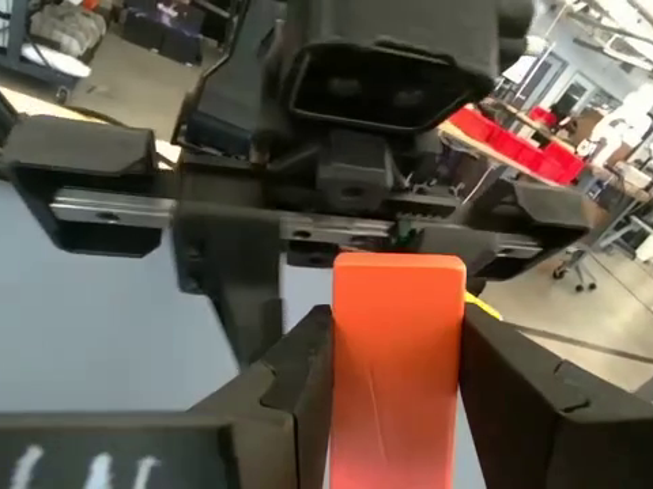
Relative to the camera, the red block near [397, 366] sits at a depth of 9.1 centimeters.
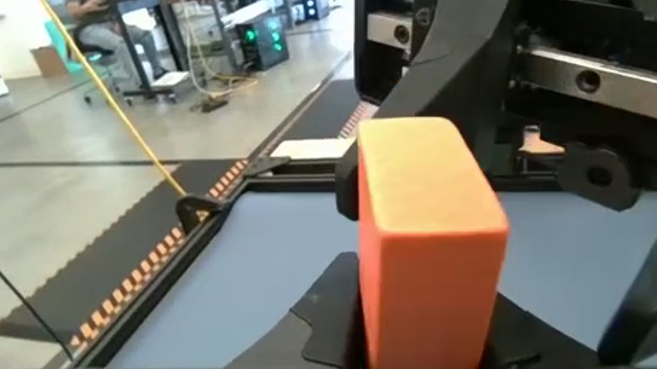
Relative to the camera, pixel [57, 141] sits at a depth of 387.8 centimeters.
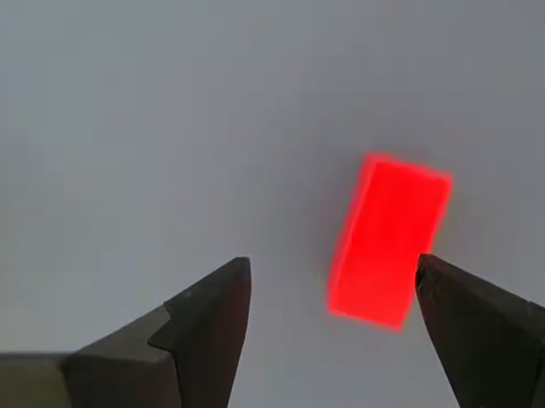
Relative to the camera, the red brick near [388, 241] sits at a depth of 13.3 centimeters.
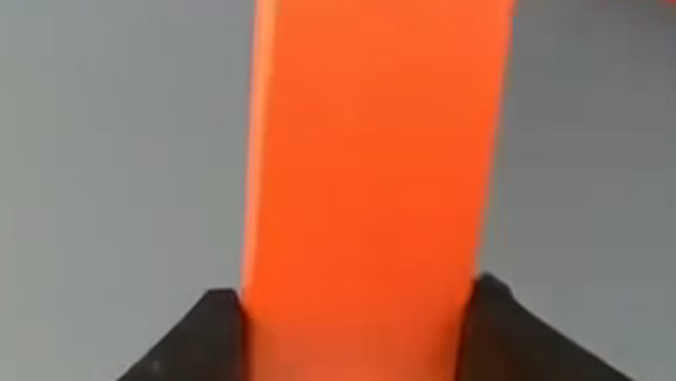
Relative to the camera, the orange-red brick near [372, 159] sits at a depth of 9.7 centimeters.
